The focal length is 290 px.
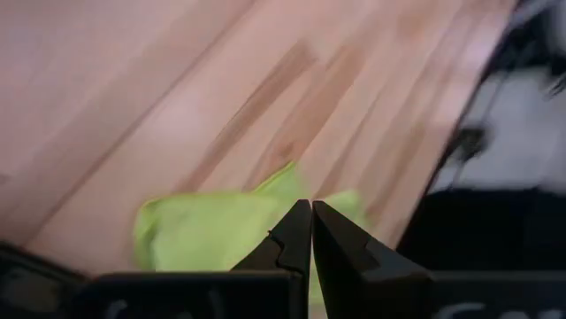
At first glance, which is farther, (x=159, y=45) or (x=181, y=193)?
(x=181, y=193)

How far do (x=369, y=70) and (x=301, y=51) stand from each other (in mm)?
92

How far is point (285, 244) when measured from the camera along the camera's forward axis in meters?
0.070

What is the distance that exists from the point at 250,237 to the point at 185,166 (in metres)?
0.095

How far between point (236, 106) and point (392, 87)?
0.653 ft

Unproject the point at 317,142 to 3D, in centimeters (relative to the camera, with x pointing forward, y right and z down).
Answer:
(29.6, 3.3, -2.1)

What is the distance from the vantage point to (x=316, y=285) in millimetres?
339

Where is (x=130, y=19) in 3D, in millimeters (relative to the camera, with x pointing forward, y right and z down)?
(189, -103, -95)

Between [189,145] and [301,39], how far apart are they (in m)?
0.138

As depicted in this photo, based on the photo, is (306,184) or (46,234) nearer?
(46,234)

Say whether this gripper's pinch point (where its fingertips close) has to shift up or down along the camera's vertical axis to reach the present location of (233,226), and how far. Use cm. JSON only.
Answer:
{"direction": "down", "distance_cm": 4.0}

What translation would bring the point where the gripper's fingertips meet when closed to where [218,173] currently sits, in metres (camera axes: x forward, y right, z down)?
(0.136, -0.067, -0.010)

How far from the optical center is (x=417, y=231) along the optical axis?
43.8cm

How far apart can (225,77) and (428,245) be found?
1.321 feet

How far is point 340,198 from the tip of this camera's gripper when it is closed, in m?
0.228

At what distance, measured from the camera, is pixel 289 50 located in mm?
257

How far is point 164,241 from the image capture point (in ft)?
0.756

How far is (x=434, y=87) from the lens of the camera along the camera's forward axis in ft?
1.263

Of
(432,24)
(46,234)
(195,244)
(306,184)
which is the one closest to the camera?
(46,234)

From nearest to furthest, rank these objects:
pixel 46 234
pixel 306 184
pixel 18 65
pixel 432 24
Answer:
pixel 18 65
pixel 46 234
pixel 306 184
pixel 432 24

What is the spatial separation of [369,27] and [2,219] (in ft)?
1.122

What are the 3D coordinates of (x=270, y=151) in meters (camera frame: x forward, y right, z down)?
(0.268, -0.014, -0.010)

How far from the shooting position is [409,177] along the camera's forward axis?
0.397m

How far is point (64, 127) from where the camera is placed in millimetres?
182

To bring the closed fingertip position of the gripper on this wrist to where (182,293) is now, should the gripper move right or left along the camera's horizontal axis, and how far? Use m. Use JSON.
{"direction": "left", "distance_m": 0.023}

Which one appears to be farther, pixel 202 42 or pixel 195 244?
pixel 195 244

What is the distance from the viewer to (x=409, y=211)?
414 mm
